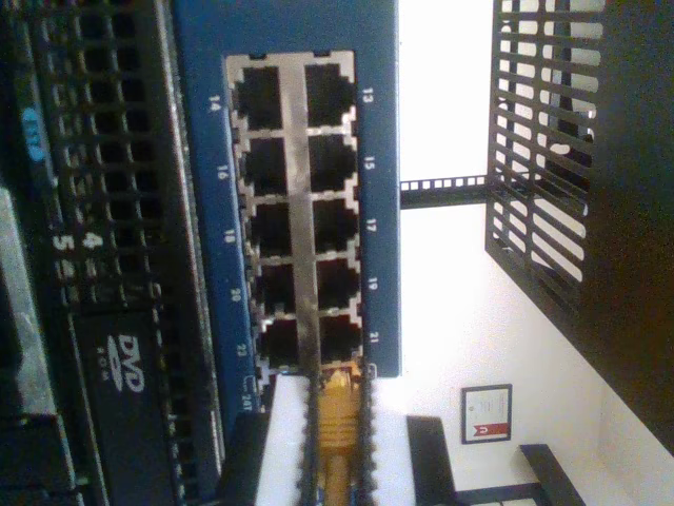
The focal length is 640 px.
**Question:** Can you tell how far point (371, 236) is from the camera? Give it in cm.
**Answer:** 14.6 centimetres

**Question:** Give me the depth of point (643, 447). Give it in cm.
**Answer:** 370.1 centimetres

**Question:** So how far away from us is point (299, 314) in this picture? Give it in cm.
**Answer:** 15.1 centimetres

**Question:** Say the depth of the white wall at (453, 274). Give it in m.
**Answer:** 3.408 metres

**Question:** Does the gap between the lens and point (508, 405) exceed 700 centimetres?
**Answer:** no

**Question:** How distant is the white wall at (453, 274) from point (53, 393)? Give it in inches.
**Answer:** 131.3 inches

